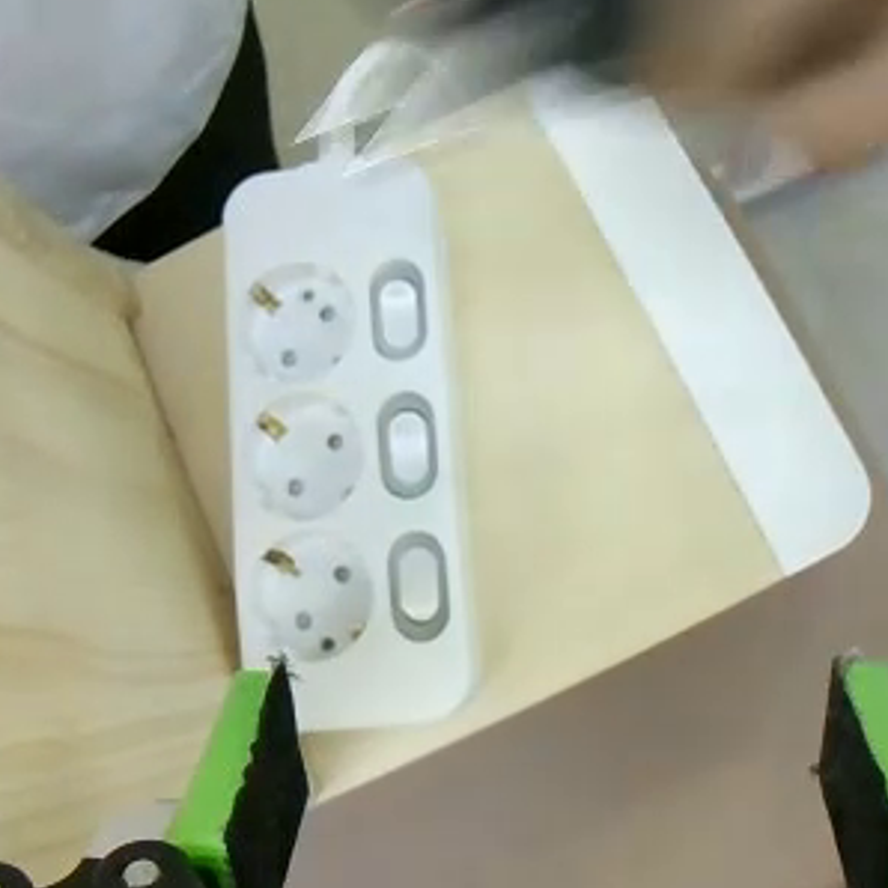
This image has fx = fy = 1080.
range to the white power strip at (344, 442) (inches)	12.7
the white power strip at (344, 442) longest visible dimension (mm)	173
